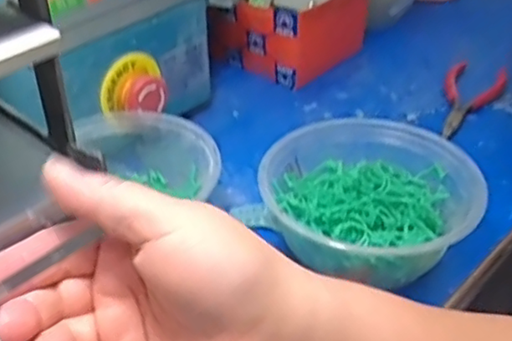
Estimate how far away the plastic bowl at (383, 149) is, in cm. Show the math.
Edge pixels: (257, 187), (488, 188)
Actual size across the view ≈ 15.3 cm
Size in the image = √((488 - 257)² + (188 - 187)²) = 231 px
Focal length ≈ 630 px
Distance from the camera = focal length · actual size / size in the image = 630 · 15.3 / 231 = 41.7 cm
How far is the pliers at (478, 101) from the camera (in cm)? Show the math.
Edge pixels: (441, 132), (507, 75)
Actual size across the view ≈ 7.9 cm
Size in the image = √((507 - 441)² + (132 - 75)²) = 87 px
Distance from the camera = focal length · actual size / size in the image = 630 · 7.9 / 87 = 57.2 cm
